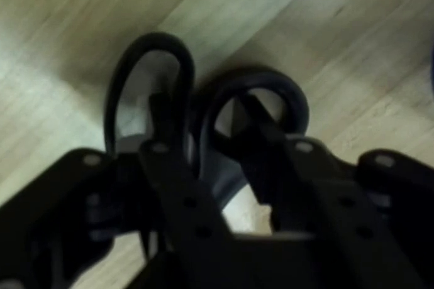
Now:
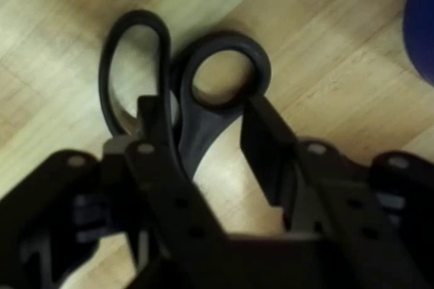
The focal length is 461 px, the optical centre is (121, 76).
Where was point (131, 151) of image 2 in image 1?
on the gripper
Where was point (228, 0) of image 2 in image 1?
[225, 46]
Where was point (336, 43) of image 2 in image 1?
[353, 94]
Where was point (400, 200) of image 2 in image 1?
on the gripper
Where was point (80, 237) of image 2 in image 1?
on the gripper
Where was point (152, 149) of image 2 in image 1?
on the gripper
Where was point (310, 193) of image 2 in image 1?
on the gripper
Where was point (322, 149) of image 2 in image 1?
on the gripper
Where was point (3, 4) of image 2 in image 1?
out of view
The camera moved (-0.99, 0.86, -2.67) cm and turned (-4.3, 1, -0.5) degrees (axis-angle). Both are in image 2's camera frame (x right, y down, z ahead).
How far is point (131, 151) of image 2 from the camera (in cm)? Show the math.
Match in image 1: it moves with the camera, so can't triangulate
Depth by eye ≈ 12.4 cm
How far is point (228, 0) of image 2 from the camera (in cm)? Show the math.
Match in image 1: (225, 46)
Lens distortion: small
With the camera's turn undone = (225, 46) rotated by (4.3, -1, 0.5) degrees = (218, 12)
Shift in y = 12 - 0 = 12 px
Pixels from centre = 12 - 76 = -64 px
Depth = (focal length × move down - pixels from centre × move ahead) / shift = (461 × 0.86 - (-64) × (-2.67)) / 12 = (396.46 - 170.88) / 12 = 225.58 / 12 = 18.8 cm
